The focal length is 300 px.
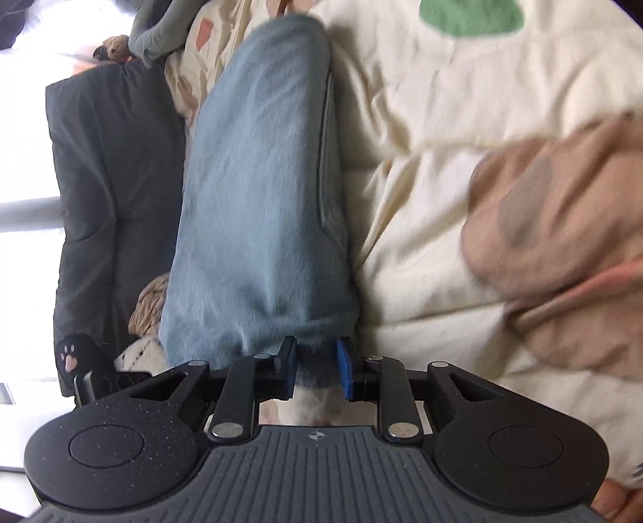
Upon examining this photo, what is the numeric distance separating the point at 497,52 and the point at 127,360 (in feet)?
2.699

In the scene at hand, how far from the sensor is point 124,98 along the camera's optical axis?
567 mm

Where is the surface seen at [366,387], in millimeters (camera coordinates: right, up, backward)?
(15, -36, -88)

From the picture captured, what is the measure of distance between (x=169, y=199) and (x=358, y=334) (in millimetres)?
732

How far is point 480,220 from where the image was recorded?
10.6 centimetres

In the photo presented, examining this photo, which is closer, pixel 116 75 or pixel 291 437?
pixel 291 437

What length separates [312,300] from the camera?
0.147 meters

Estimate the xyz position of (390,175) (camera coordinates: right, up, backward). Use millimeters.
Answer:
(36, 49, -141)

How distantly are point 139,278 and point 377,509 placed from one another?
862mm

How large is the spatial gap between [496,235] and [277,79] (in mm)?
180

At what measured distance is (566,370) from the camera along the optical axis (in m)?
0.084

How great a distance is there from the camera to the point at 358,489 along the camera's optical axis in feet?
0.137

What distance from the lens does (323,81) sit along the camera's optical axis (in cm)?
17.3

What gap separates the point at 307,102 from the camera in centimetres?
16.8

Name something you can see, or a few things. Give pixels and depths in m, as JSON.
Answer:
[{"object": "dark grey garment", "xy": [116, 193], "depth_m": 0.646}, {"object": "bedspread", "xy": [433, 120], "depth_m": 0.135}, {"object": "tan cloth", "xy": [562, 249], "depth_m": 0.076}]

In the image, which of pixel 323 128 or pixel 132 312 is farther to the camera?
pixel 132 312

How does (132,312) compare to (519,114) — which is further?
(132,312)

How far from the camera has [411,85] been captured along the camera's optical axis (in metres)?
0.146
